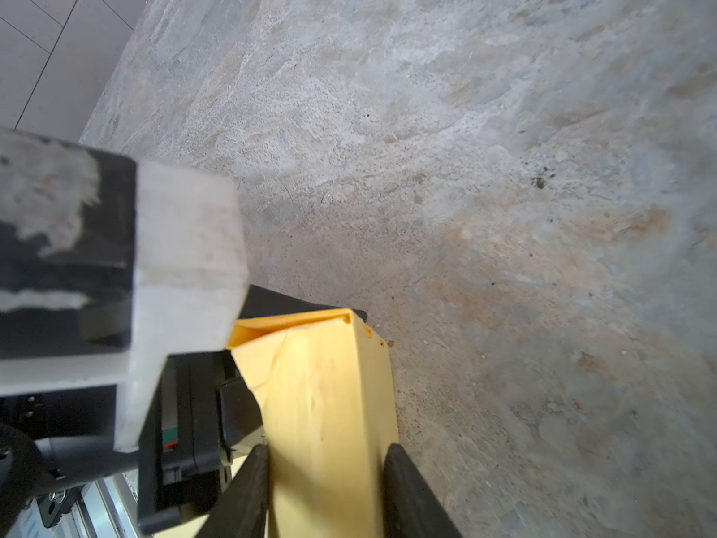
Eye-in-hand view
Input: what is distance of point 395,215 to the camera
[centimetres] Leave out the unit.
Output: 19.4
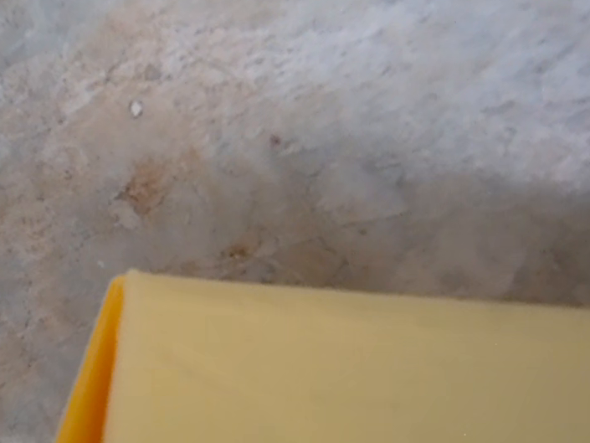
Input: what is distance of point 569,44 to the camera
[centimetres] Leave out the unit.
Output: 9.8
